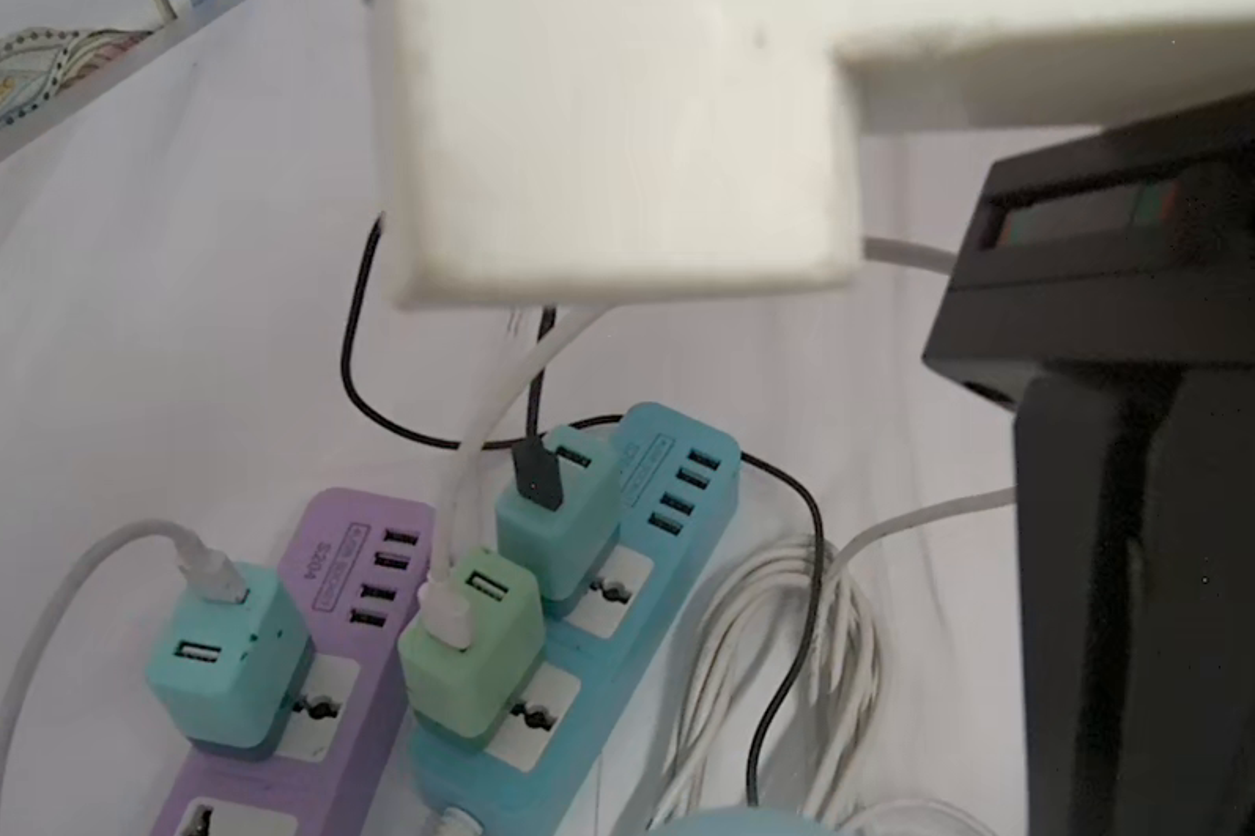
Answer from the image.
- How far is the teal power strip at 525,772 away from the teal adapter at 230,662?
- About 8.9cm apart.
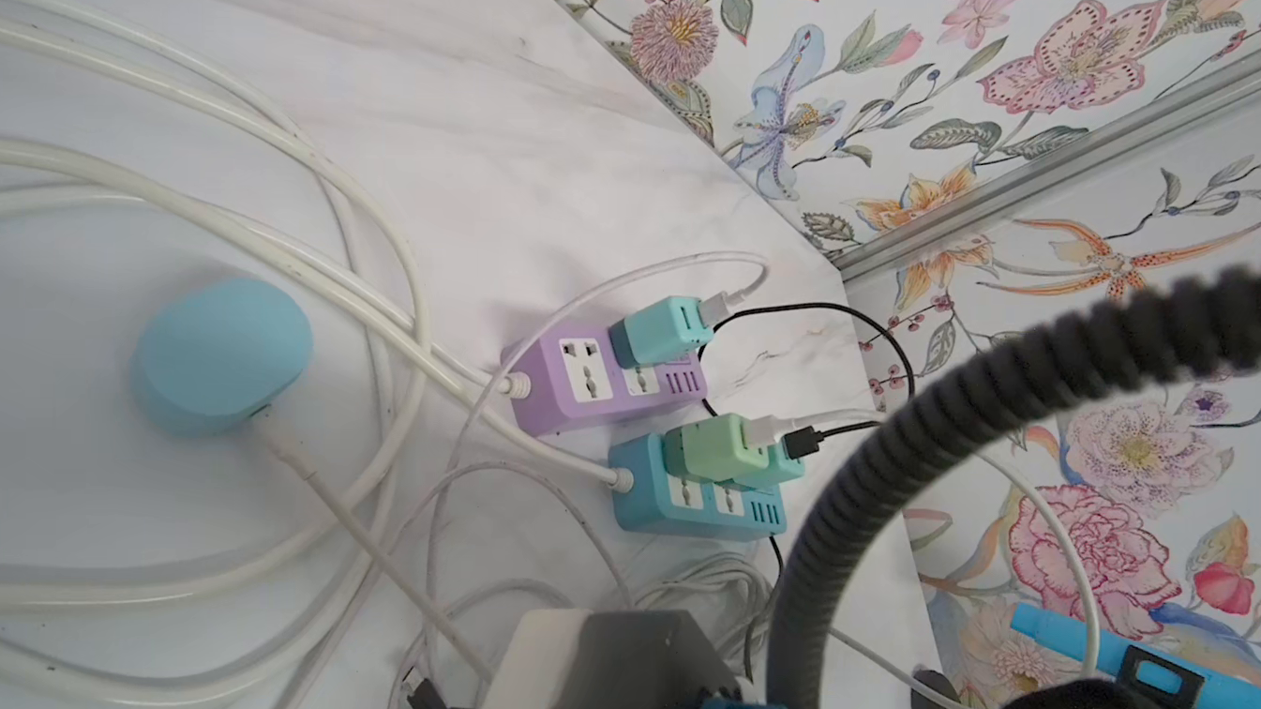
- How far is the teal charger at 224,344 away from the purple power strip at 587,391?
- About 18.0cm apart.
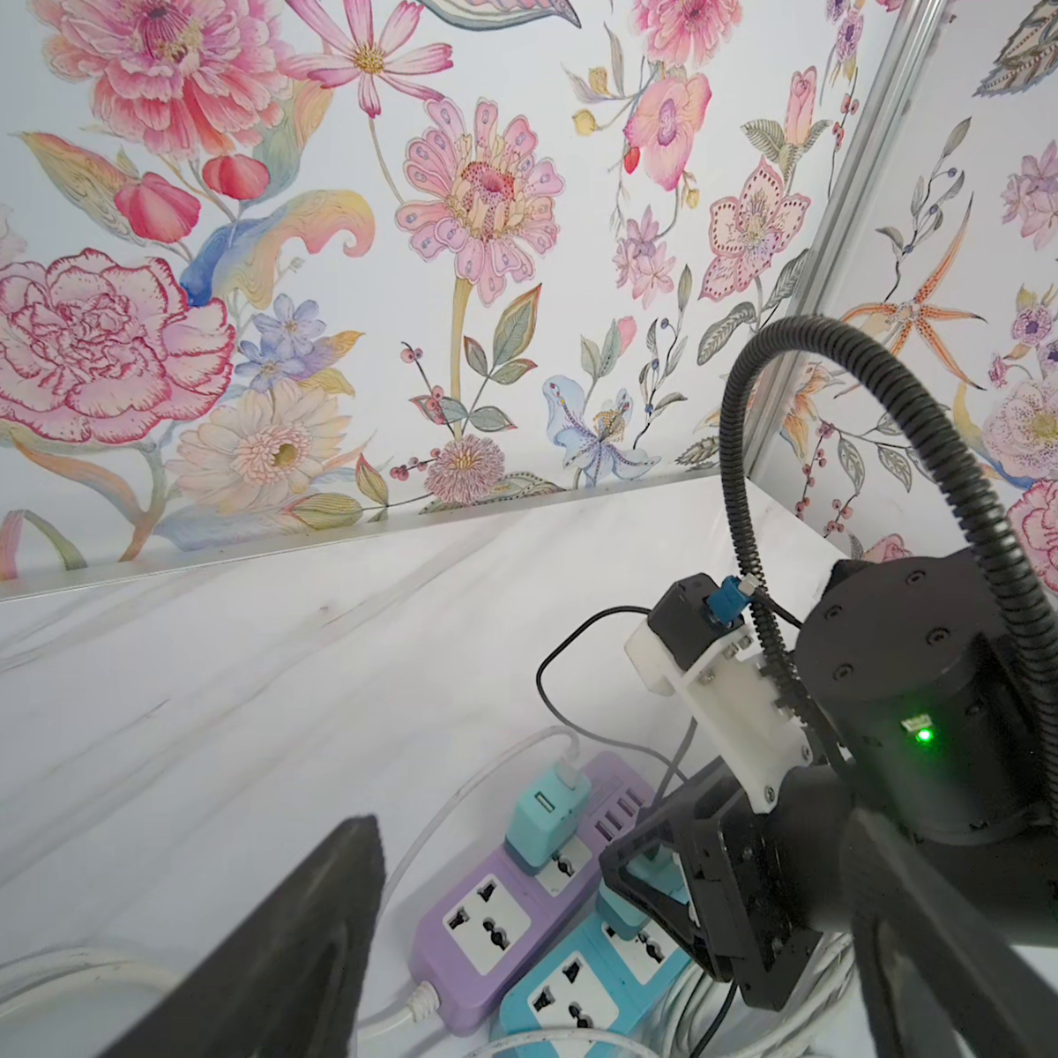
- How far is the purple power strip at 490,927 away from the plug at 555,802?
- About 6.5cm apart.
